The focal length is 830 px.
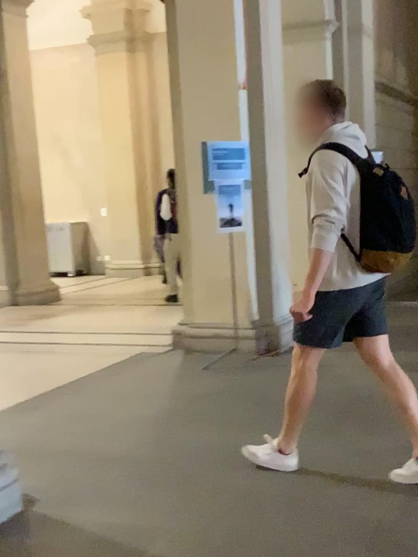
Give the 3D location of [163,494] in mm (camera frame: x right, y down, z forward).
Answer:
(-215, 1020, 3862)

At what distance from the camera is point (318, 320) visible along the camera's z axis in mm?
3899

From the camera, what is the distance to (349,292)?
374 centimetres

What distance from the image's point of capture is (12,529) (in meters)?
3.57

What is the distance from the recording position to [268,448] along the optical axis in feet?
13.7

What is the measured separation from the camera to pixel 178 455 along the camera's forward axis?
4417 mm

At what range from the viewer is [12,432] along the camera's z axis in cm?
490

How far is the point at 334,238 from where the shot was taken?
3739mm

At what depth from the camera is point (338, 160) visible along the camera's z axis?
3718 millimetres

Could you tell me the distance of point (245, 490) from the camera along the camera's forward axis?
12.7 ft

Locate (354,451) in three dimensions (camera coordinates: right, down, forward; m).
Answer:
(0.77, 0.92, 4.35)

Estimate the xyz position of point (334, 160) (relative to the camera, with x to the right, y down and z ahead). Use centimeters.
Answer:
(57, -53, 373)
